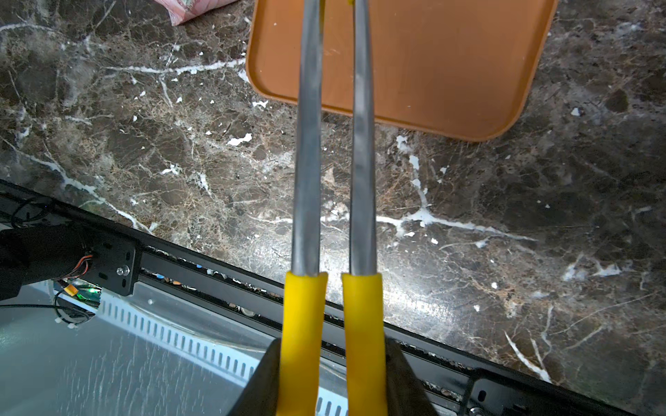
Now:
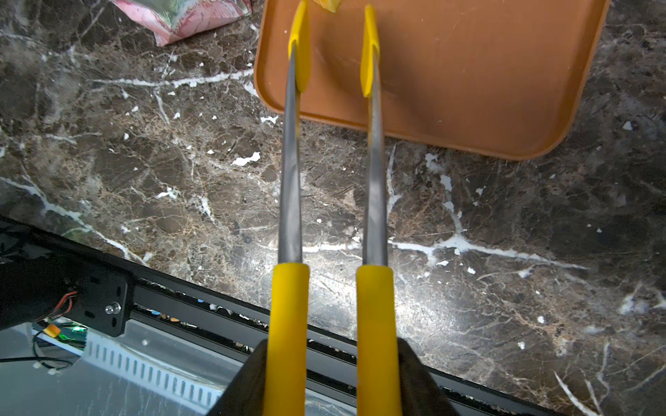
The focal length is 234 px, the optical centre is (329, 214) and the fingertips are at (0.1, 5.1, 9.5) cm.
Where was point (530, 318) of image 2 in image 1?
[485, 283]
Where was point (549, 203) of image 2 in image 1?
[505, 181]
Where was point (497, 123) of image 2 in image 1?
[459, 109]
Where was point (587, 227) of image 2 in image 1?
[537, 203]
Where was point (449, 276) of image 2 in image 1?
[414, 245]
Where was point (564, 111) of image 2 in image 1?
[517, 97]
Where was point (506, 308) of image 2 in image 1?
[464, 275]
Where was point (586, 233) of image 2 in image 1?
[535, 208]
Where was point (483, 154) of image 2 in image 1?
[447, 136]
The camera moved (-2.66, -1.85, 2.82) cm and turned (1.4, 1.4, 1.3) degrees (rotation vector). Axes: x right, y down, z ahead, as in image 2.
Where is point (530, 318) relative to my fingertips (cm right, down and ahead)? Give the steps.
In image 1: (485, 283)
Lens distortion: small
With the camera's turn undone = (485, 283) rotated by (-1.4, -1.4, -1.3) degrees = (480, 285)
Shift in x = 480 - 530 = -50 px
Pixels from centre = 480 - 329 = 151 px
Depth = (focal length × move right - pixels from centre × move ahead) / shift = (234 × (-2.66) - 151 × 2.82) / (-50) = (-622.44 - 425.82) / (-50) = -1048.26 / (-50) = 21.0 cm
Right of the camera ≈ 18.1 cm
Down from the camera ≈ 8.7 cm
From the fingertips = (right, down, depth) - fingertips = (18.1, 8.7, 21.0) - (0.1, 5.1, 9.5) = (18.0, 3.6, 11.5) cm
Is that point where the fingertips would close? no
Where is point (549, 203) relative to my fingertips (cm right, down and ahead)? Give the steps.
In image 1: (505, 181)
Lens distortion: small
With the camera's turn undone = (505, 181) rotated by (-1.4, -1.4, -1.3) degrees = (495, 184)
Shift in x = 495 - 549 = -54 px
Pixels from centre = 495 - 329 = 166 px
Depth = (focal length × move right - pixels from centre × move ahead) / shift = (234 × (-2.66) - 166 × 2.82) / (-54) = (-622.44 - 468.12) / (-54) = -1090.56 / (-54) = 20.2 cm
Right of the camera = (x - centre x) × depth / focal length = (549 - 329) × 20.2 / 234 = 19.0 cm
Down from the camera = (y - centre y) × depth / focal length = (203 - 214) × 20.2 / 234 = -0.9 cm
From the fingertips = (right, down, depth) - fingertips = (19.0, -0.9, 20.2) - (0.1, 5.1, 9.5) = (18.9, -6.0, 10.7) cm
Is that point where the fingertips would close? no
